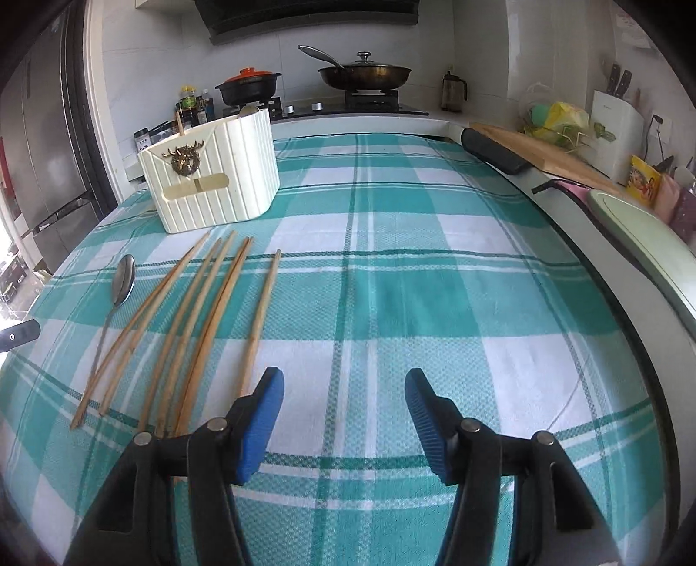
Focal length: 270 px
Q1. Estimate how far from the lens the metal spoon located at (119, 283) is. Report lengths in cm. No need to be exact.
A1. ~22 cm

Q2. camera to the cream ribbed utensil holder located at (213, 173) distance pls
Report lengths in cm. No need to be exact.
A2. ~25 cm

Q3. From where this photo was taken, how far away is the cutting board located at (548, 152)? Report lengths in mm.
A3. ~300 mm

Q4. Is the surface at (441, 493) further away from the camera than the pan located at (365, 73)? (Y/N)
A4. N

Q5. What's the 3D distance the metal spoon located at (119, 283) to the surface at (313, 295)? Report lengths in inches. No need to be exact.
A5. ~9 in

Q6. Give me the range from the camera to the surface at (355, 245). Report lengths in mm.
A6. ~248 mm

